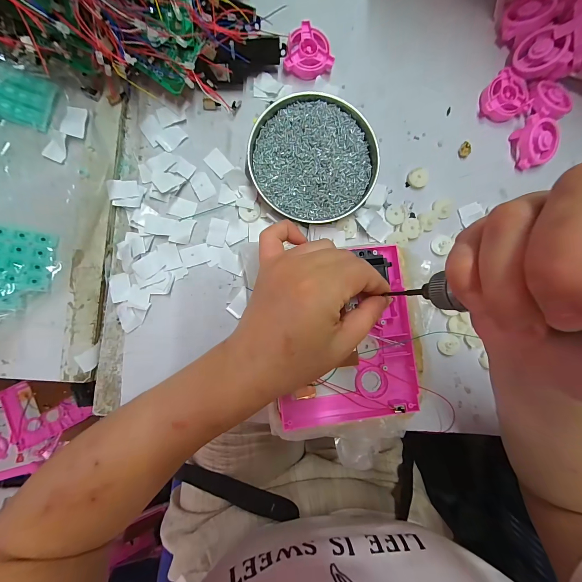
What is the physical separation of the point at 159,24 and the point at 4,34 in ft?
0.43

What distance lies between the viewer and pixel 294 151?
0.969 feet

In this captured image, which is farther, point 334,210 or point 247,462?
point 247,462

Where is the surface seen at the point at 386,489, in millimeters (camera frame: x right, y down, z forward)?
(127, 262, 360)

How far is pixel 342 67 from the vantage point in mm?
317

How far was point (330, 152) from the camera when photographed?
290 mm

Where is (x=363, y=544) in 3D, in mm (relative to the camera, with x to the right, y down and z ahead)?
(57, 200, 215)

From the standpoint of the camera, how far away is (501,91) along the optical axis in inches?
12.45

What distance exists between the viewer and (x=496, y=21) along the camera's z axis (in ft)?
1.08

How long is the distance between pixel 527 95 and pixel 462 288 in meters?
0.37

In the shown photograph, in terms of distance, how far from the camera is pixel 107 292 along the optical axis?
284 mm

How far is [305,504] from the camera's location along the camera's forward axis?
0.32 meters

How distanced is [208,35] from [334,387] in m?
0.36

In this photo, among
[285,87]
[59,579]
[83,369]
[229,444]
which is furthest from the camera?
[229,444]

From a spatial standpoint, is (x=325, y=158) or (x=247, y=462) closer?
(x=325, y=158)

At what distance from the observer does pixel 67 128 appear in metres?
0.28

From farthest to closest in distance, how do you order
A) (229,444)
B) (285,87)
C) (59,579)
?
1. (229,444)
2. (285,87)
3. (59,579)

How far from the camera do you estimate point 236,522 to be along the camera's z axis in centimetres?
32.0

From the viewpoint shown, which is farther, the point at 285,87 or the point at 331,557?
the point at 285,87

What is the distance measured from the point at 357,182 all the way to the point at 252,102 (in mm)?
150

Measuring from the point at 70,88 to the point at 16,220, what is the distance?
144mm

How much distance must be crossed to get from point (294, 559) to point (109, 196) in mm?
362

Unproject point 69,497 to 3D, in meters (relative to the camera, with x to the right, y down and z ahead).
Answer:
(-0.146, 0.136, 0.179)
